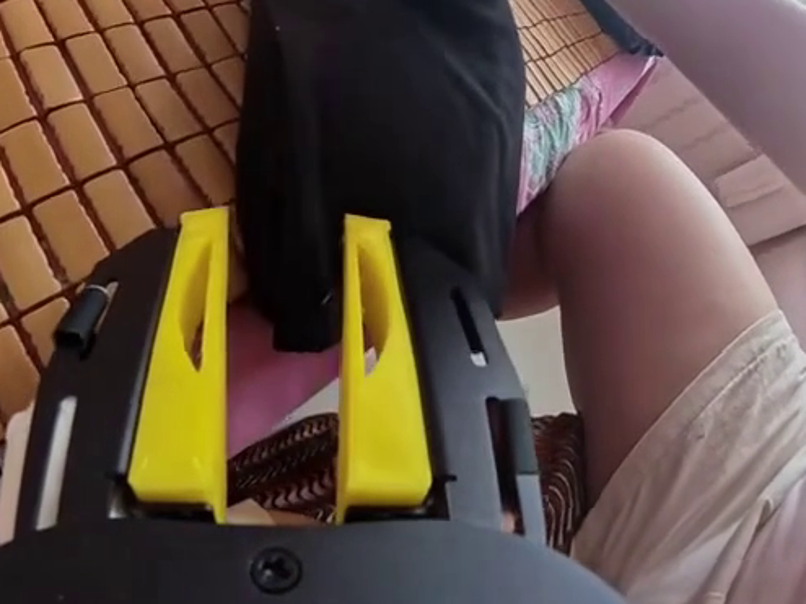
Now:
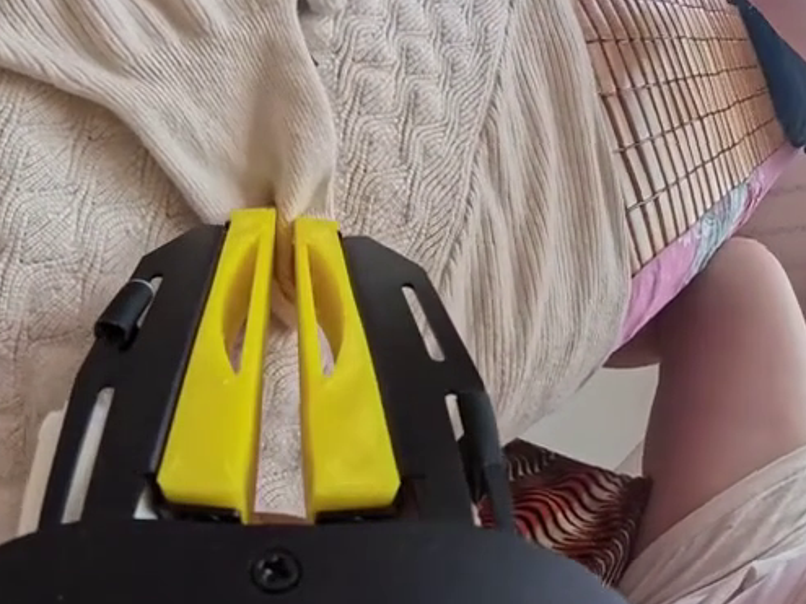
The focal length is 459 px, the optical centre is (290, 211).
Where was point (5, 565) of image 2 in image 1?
on the gripper
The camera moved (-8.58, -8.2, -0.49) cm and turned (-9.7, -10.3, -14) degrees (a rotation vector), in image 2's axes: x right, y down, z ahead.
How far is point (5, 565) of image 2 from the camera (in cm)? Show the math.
Match in image 1: it moves with the camera, so can't triangulate
Estimated depth ~ 4.2 cm
